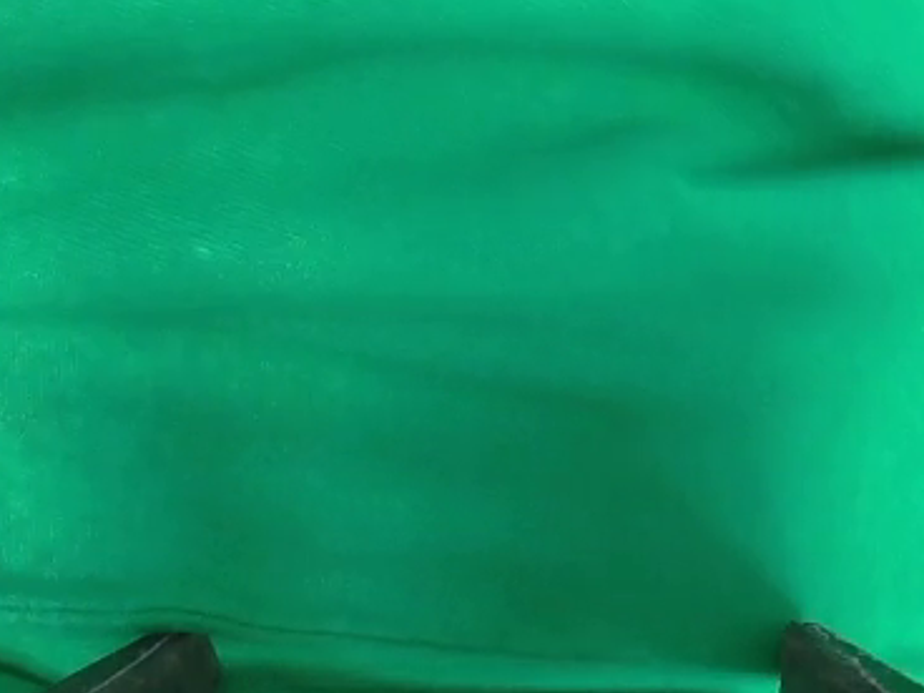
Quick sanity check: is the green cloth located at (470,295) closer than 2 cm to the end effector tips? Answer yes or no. No.
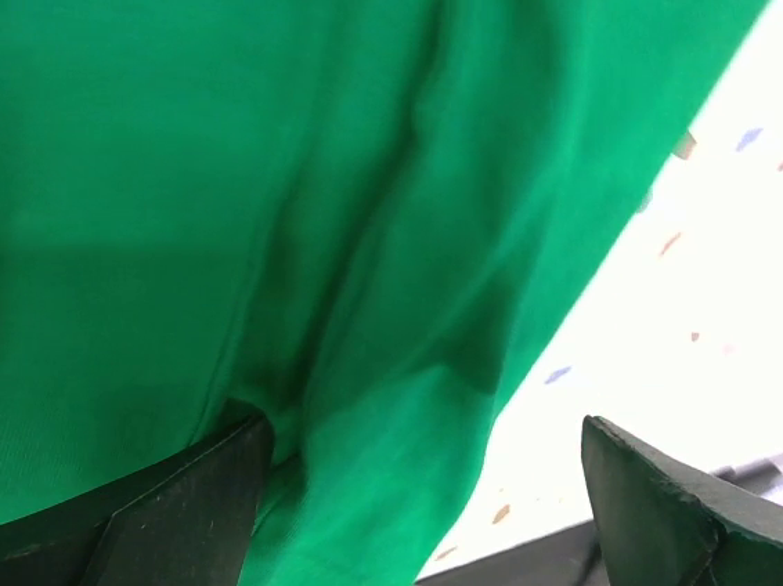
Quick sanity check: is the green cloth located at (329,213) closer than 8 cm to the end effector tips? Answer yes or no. Yes.
